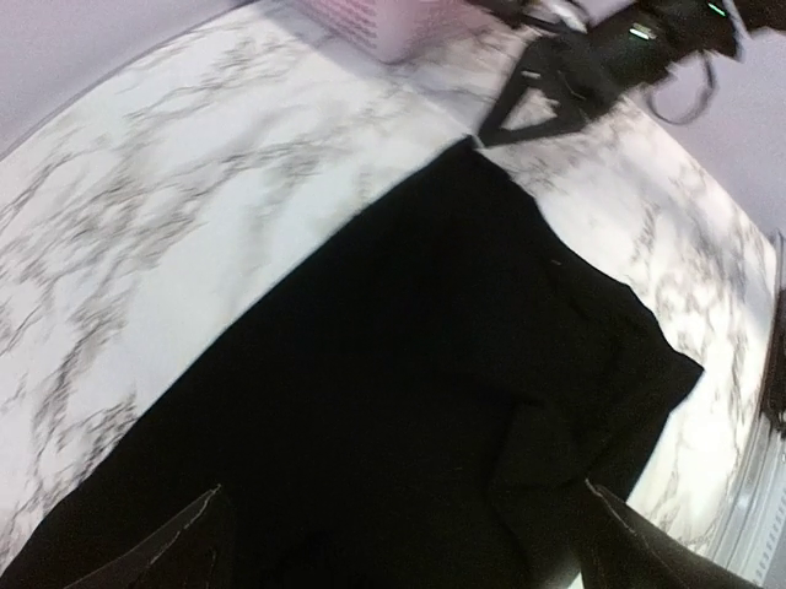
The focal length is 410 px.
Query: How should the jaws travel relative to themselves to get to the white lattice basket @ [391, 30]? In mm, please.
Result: 10mm to the left, then 174mm up, then 312mm forward
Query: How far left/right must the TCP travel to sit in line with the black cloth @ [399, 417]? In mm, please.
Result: 2mm to the left
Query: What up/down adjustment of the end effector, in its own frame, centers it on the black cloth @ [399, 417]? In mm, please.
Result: 72mm down
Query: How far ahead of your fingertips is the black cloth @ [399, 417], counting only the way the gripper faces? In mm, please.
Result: 124mm
